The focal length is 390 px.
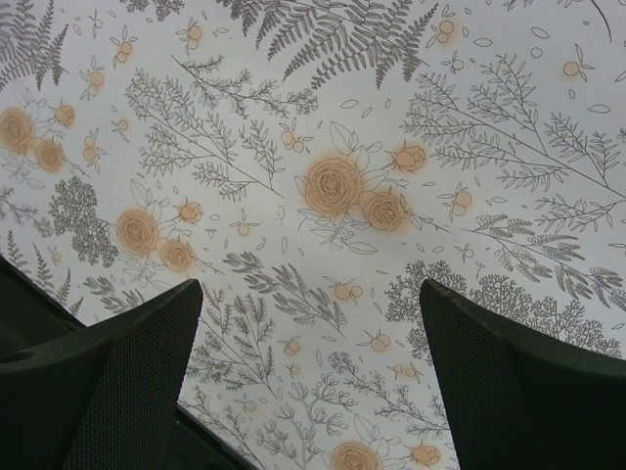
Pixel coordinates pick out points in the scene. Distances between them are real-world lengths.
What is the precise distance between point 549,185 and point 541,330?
0.315 ft

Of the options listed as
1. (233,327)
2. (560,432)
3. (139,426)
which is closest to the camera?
(560,432)

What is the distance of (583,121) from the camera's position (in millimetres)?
230

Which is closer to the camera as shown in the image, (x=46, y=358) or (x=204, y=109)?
(x=46, y=358)

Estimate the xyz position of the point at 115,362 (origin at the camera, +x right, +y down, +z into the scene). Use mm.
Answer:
(-44, 28, 85)

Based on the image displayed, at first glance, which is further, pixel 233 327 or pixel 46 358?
pixel 233 327

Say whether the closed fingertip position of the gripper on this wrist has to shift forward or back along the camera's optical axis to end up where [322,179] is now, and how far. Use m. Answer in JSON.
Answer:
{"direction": "forward", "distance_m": 0.126}

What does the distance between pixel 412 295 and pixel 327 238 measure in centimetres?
7.3

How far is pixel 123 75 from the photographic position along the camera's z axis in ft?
0.989

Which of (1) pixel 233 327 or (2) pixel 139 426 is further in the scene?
(1) pixel 233 327

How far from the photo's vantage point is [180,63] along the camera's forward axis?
28.8cm

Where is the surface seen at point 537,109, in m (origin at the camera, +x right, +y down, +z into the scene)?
(0.139, -0.080, 0.235)

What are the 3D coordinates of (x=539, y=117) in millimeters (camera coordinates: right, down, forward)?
(140, -75, 236)

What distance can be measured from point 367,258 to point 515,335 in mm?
186

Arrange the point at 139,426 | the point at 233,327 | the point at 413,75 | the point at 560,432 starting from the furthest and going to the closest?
the point at 233,327, the point at 413,75, the point at 139,426, the point at 560,432

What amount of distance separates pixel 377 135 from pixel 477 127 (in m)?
0.064

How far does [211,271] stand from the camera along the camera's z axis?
309 millimetres

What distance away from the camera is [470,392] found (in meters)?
0.102

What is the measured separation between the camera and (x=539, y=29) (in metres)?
0.229

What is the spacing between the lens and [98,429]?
0.259 feet

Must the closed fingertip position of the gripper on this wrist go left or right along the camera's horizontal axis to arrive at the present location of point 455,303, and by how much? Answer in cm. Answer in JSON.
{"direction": "right", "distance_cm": 4.4}

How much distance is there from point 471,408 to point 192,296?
0.096m

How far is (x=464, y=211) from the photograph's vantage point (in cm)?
25.5

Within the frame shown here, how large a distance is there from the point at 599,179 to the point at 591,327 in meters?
0.095

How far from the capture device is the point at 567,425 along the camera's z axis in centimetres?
6.3

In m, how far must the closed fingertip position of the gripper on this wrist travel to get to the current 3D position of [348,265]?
0.134

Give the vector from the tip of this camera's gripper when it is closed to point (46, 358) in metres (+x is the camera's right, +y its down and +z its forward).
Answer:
(-0.050, 0.004, -0.076)
